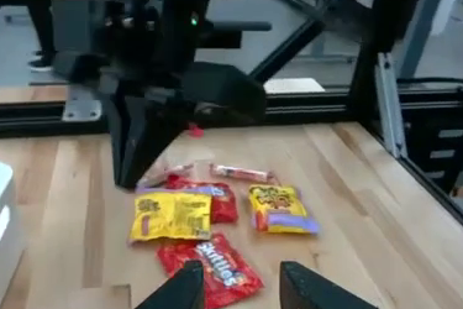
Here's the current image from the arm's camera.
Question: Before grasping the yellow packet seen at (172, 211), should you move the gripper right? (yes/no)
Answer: no

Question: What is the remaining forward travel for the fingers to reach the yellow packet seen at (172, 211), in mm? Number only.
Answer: 295

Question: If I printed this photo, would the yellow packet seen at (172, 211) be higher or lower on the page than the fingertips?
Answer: higher

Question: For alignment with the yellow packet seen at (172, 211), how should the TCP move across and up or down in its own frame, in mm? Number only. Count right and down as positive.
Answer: [-48, 91]

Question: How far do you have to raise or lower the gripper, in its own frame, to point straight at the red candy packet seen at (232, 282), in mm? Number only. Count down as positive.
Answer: 129

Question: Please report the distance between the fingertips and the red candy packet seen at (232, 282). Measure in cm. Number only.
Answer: 25.2

